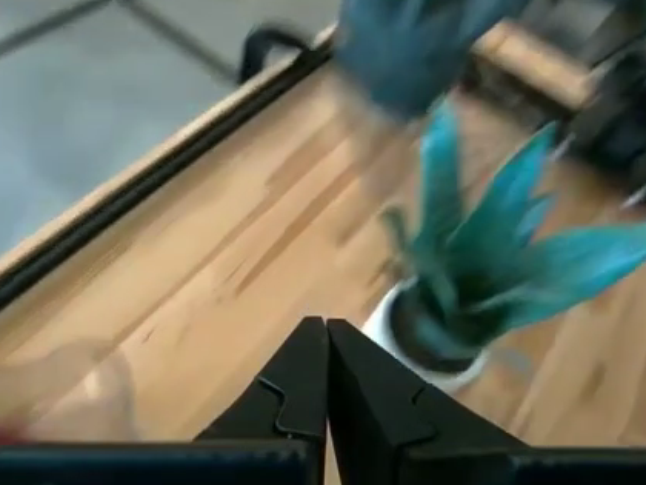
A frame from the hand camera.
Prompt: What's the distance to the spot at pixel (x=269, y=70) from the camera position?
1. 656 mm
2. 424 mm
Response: 1

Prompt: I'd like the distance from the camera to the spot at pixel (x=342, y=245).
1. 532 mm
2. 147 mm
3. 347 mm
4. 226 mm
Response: 1

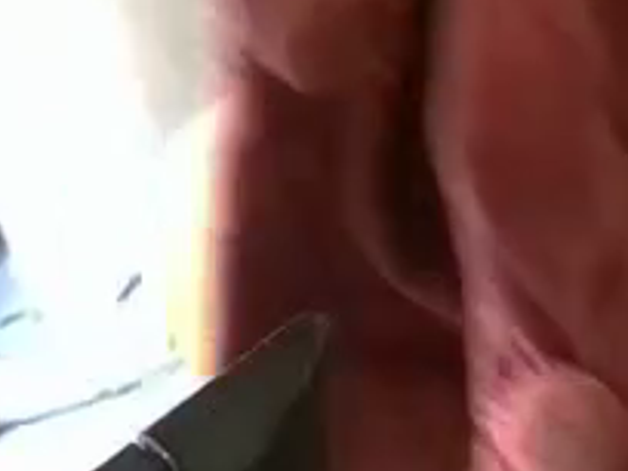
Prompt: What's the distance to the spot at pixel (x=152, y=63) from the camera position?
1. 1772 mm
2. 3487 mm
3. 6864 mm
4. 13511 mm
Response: 1

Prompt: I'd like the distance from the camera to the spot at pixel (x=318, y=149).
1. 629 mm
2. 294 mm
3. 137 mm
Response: 3

